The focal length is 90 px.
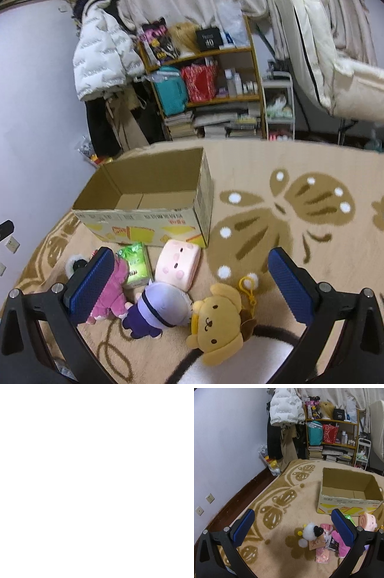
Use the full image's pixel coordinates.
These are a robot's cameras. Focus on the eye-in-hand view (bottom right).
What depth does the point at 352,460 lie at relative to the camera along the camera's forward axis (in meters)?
1.01

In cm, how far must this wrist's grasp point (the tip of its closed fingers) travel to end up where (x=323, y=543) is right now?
17.9

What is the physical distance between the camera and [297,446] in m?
1.21

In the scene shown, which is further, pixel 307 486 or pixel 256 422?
pixel 256 422

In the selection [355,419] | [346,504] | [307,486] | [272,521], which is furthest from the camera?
[355,419]

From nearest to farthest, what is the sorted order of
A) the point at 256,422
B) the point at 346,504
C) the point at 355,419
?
1. the point at 346,504
2. the point at 355,419
3. the point at 256,422

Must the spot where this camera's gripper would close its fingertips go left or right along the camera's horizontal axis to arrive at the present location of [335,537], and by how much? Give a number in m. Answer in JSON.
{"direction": "right", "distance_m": 0.119}

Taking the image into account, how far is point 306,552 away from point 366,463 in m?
1.28

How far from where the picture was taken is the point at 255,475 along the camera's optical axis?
49.27 inches

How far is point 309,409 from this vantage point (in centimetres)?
80.1

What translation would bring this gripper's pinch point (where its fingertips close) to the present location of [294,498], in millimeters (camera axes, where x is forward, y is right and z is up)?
(256, 16, -32)

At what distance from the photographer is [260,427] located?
1.05 meters

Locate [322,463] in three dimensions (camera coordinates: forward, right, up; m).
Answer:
(0.612, 0.242, 0.144)

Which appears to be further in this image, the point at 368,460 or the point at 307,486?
the point at 368,460

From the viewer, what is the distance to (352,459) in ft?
3.29

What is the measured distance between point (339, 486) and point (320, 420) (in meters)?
0.97

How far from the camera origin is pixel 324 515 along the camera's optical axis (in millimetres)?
304

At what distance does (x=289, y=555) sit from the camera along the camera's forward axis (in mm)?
206

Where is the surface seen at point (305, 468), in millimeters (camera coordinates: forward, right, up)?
(598, 109, 100)

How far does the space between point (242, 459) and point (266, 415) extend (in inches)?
30.31

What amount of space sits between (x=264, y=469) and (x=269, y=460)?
253 mm

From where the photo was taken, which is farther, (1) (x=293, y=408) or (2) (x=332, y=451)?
(2) (x=332, y=451)

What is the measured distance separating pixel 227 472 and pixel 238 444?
0.35 meters

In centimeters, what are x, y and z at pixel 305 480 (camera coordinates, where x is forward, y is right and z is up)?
(46.7, 8.3, 1.0)

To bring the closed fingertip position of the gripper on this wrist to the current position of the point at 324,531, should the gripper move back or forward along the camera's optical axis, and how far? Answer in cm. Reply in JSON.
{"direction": "forward", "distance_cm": 10.4}

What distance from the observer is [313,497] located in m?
0.37

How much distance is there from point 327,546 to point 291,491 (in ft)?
0.95
